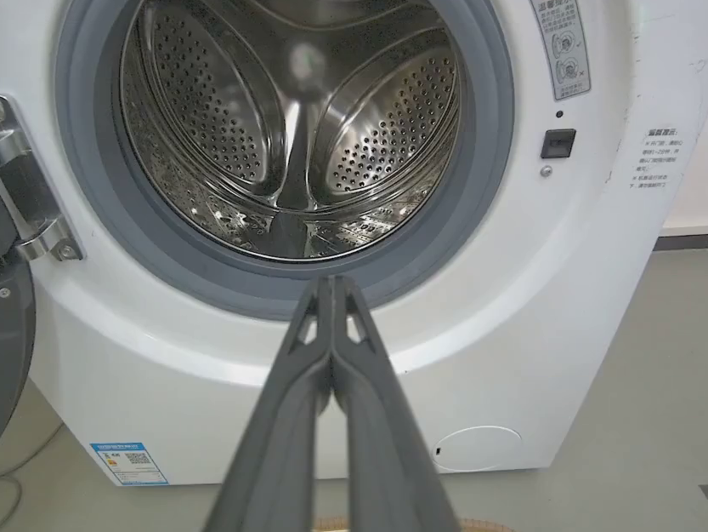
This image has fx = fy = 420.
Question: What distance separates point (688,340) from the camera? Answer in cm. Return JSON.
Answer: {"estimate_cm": 78.5}

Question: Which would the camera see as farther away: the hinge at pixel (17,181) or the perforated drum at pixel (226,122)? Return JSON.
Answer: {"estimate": "perforated drum"}

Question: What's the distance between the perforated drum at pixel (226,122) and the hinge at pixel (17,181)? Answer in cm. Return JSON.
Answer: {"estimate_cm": 41.5}

